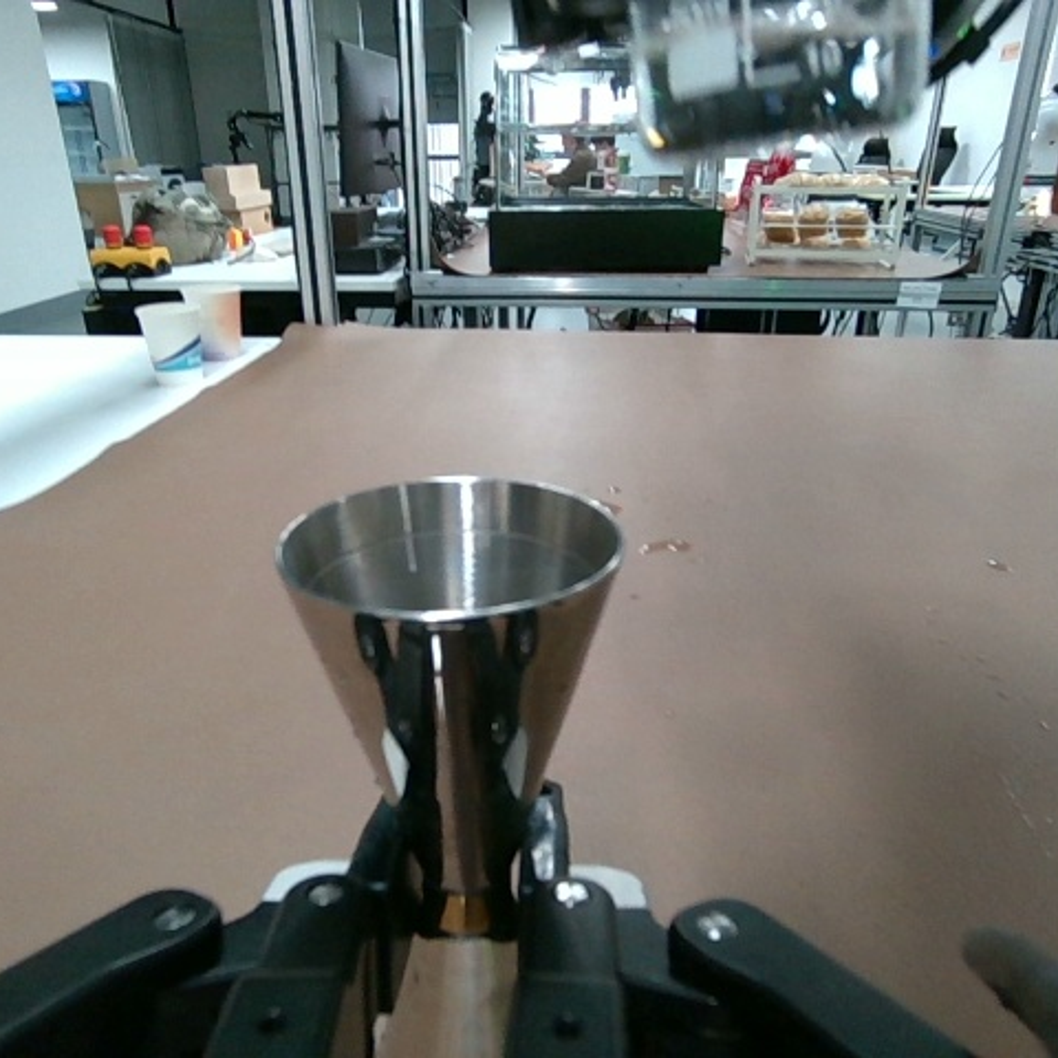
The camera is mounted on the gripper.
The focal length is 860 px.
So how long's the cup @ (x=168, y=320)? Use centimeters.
I'd guess 9.1 centimeters.

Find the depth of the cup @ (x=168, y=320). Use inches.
It's about 37.8 inches away.

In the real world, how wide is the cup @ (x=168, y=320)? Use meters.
That'd be about 0.057 meters.

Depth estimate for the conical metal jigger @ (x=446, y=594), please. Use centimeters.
Roughly 13.3 centimeters.

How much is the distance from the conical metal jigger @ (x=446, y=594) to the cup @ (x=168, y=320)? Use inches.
approx 37.4 inches

